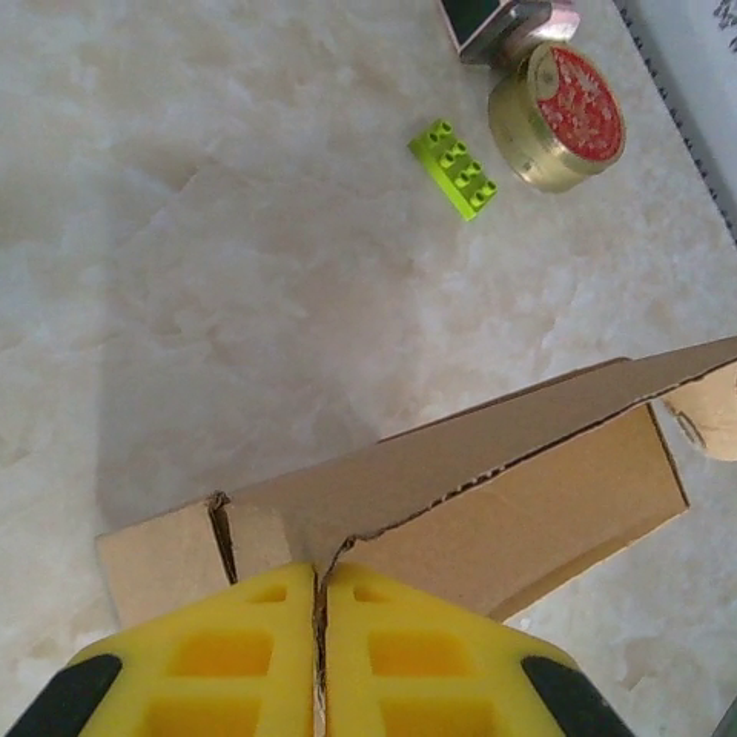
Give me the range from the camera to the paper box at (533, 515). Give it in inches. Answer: 6.2 inches
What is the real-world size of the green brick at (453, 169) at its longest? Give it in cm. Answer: 6.2 centimeters
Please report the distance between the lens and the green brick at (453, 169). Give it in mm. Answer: 390 millimeters
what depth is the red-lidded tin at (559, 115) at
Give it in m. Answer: 0.410 meters
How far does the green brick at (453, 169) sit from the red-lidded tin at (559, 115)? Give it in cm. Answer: 9.1 centimeters
